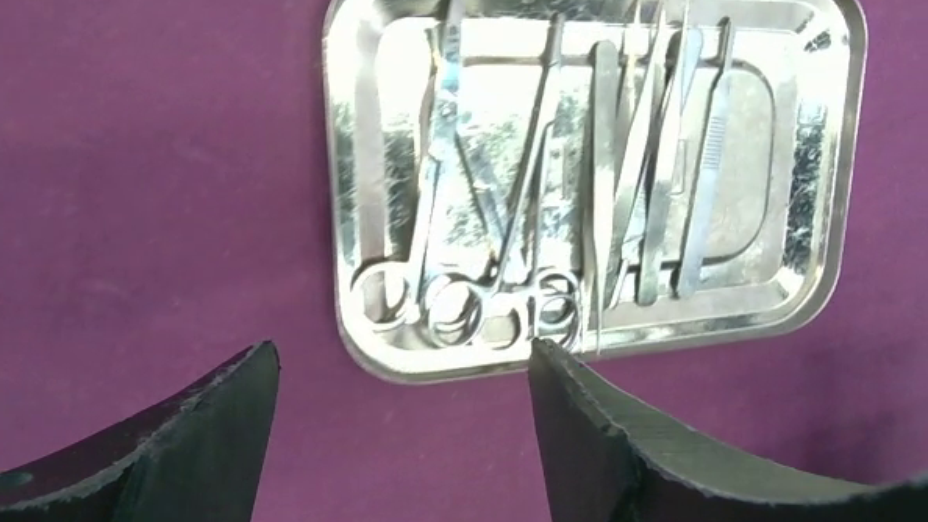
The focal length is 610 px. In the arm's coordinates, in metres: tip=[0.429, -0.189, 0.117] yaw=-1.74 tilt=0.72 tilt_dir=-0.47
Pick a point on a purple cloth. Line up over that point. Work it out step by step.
Purple cloth: at (132, 211)
Where the gripper would land: (353, 272)
Error right in the image ≈ -0.078 m
Error up in the image ≈ 0.024 m
Image right, in the arm's axes = (cos(yaw), sin(yaw)) = (cos(-1.74), sin(-1.74)) = (-0.168, -0.986)
Image up, in the arm's axes = (-sin(yaw), cos(yaw)) = (0.986, -0.168)
Move = error right * image right + error up * image up = -0.078 * (-0.168, -0.986) + 0.024 * (0.986, -0.168) = (0.037, 0.073) m
Target = tip + move = (0.429, -0.189) + (0.037, 0.073) = (0.466, -0.116) m
Distance to move = sqrt(0.037^2 + 0.073^2) = 0.082 m
Lined up before the move (within 0.02 m)? 0.082 >= 0.02, so no
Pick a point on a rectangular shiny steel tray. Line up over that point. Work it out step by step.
Rectangular shiny steel tray: at (788, 110)
Where the gripper would land: (353, 272)
Error right in the image ≈ 0.206 m
Error up in the image ≈ 0.067 m
Image right, in the arm's axes = (cos(yaw), sin(yaw)) = (cos(-1.74), sin(-1.74)) = (-0.168, -0.986)
Image up, in the arm's axes = (-sin(yaw), cos(yaw)) = (0.986, -0.168)
Move = error right * image right + error up * image up = 0.206 * (-0.168, -0.986) + 0.067 * (0.986, -0.168) = (0.031, -0.214) m
Target = tip + move = (0.429, -0.189) + (0.031, -0.214) = (0.460, -0.403) m
Distance to move = sqrt(0.031^2 + (-0.214)^2) = 0.216 m
Lined up before the move (within 0.02 m)? 0.216 >= 0.02, so no
